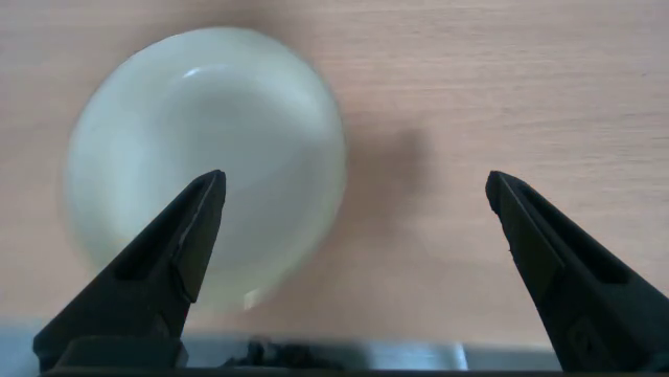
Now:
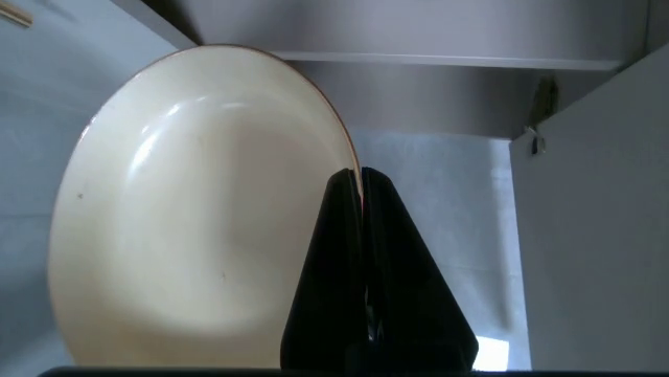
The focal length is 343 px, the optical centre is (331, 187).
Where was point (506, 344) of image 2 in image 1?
out of view
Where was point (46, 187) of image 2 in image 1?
hidden
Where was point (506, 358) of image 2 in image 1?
out of view
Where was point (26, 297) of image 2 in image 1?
out of view
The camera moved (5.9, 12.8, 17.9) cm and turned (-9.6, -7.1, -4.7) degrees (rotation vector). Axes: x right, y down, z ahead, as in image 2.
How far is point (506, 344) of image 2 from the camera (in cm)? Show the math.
In image 1: out of view, so can't triangulate
Depth ~ 65.5 cm
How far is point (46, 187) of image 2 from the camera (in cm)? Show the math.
In image 1: hidden, so can't triangulate
Depth ~ 66.4 cm
